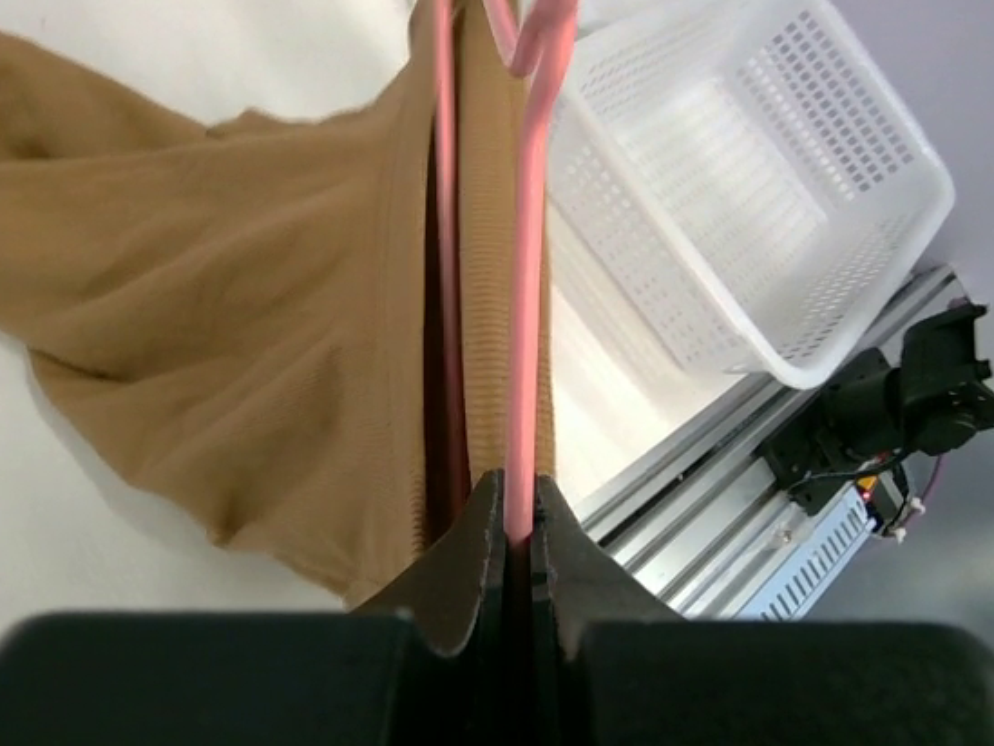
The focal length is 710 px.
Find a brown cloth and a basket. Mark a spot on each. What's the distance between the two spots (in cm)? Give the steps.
Brown cloth: at (210, 288), depth ≈ 32.2 cm
Basket: at (741, 167), depth ≈ 64.2 cm
Gap across the image ≈ 37.3 cm
Depth gap = 64.2 − 32.2 = 32.0 cm
Distance = √(gap across the image² + depth gap²) = √(37.3² + 32.0²) = 49.1 cm
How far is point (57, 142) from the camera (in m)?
0.34
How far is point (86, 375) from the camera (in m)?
0.33
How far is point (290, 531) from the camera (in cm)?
33.1
